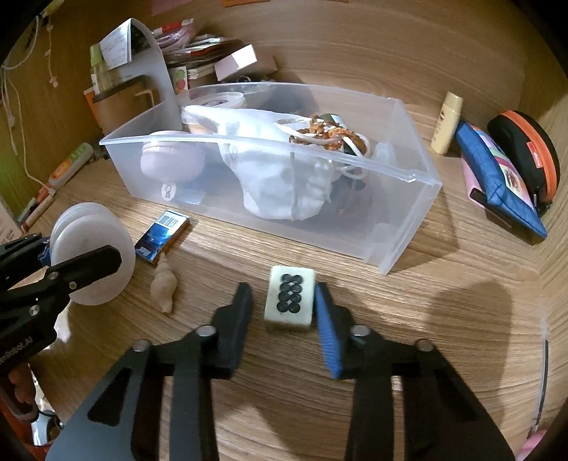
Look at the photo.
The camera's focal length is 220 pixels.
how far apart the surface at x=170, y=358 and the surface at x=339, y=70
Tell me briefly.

roughly 37.2cm

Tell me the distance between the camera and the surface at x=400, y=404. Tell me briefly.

Close to 7.7cm.

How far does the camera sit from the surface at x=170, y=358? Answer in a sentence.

The surface at x=170, y=358 sits about 6.2cm away.

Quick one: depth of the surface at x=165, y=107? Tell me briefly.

Looks like 19.2cm.

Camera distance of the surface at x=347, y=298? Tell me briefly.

12.3cm or so.

